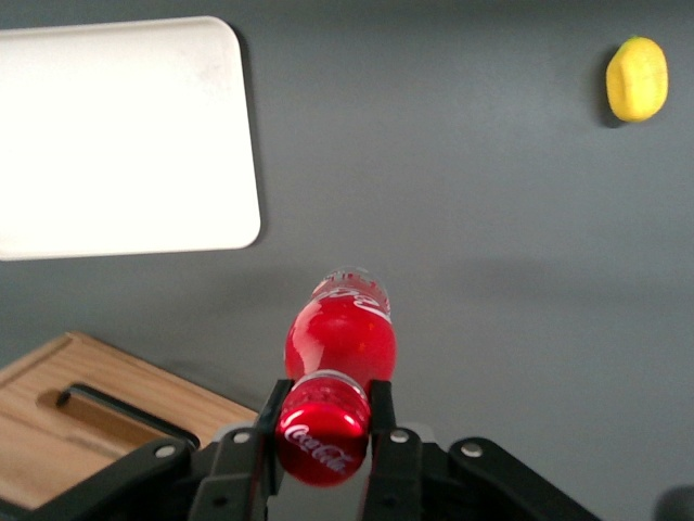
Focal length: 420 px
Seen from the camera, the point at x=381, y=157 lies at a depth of 19.8 inches.
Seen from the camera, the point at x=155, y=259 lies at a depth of 21.5 inches.
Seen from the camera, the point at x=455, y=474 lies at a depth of 3.9 inches.
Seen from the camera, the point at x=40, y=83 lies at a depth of 19.2 inches.
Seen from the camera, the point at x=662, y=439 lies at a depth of 23.9 inches.
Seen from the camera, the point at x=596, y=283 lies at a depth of 21.4 inches.
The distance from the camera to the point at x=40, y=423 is 17.5 inches.
